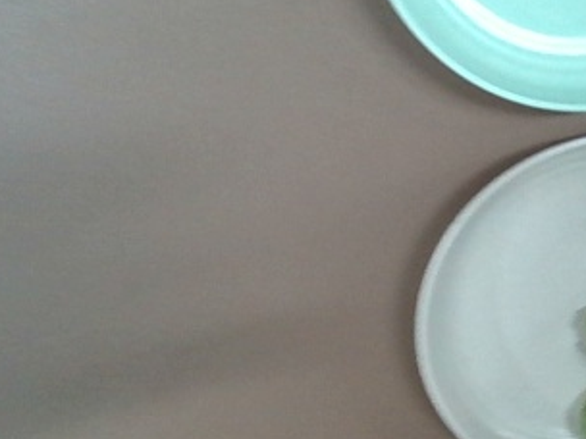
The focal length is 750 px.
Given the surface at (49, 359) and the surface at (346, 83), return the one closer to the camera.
the surface at (346, 83)
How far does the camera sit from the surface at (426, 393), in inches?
15.9 inches
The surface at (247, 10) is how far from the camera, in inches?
13.8 inches
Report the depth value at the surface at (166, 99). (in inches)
14.4 inches
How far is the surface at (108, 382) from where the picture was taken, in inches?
16.5 inches
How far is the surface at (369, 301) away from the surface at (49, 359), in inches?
6.8 inches
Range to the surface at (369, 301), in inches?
15.3 inches
